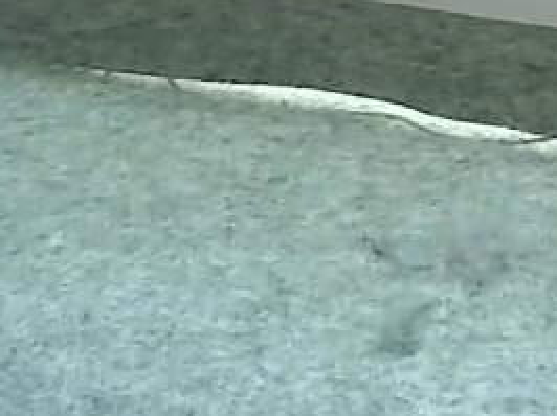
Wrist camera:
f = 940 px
I'm checking: the surface at (455, 268) further than 0.1 m from the camera?
Answer:
Yes.
I'd like to know the distance between the surface at (499, 201) and the surface at (455, 268).
Answer:
Roughly 0.042 m.
Please give distance of the surface at (193, 387) from the surface at (530, 28).
Answer:
Roughly 0.264 m.
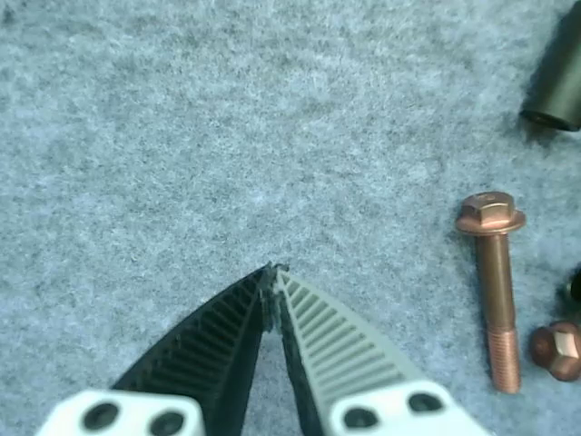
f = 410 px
I'm checking: the surface at (301, 124) further than 0.078 m from the camera?
Answer:
Yes.
I'd like to know the distance between the surface at (77, 44) and the surface at (391, 237).
Answer:
Roughly 0.125 m.
Please give distance of the surface at (301, 124) from the surface at (267, 42).
Answer:
Roughly 0.028 m.
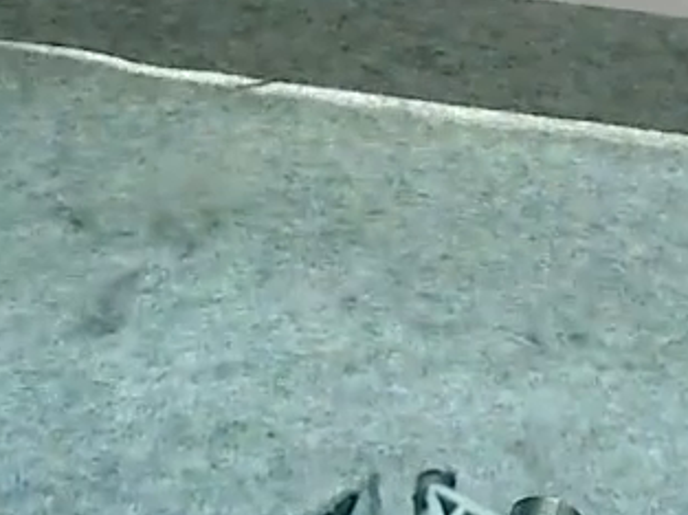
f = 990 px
I'm checking: the surface at (143, 432) further than 0.19 m from the camera?
Answer:
Yes.
I'd like to know the distance between the surface at (53, 56) and the surface at (574, 78).
Answer:
Roughly 0.195 m.
Please give distance of the surface at (678, 58) from the surface at (143, 432).
Answer:
Roughly 0.281 m.
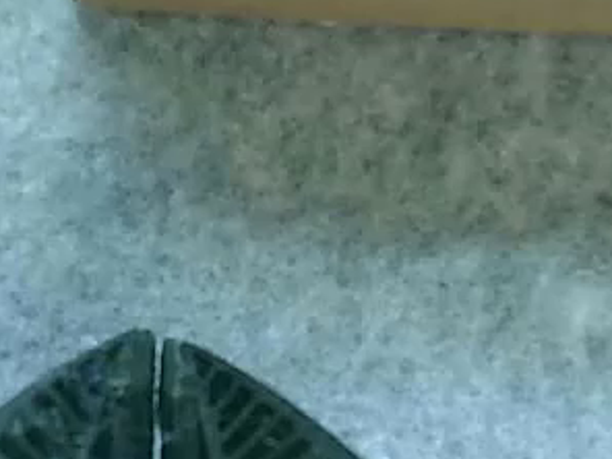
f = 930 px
I'm checking: the surface at (393, 304) further than 0.067 m from the camera?
Answer:
Yes.
I'd like to know the distance between the surface at (75, 34) and the surface at (393, 304).
Answer:
Roughly 0.063 m.
Please give distance of the surface at (123, 9) from the surface at (60, 263).
Answer:
Roughly 0.040 m.
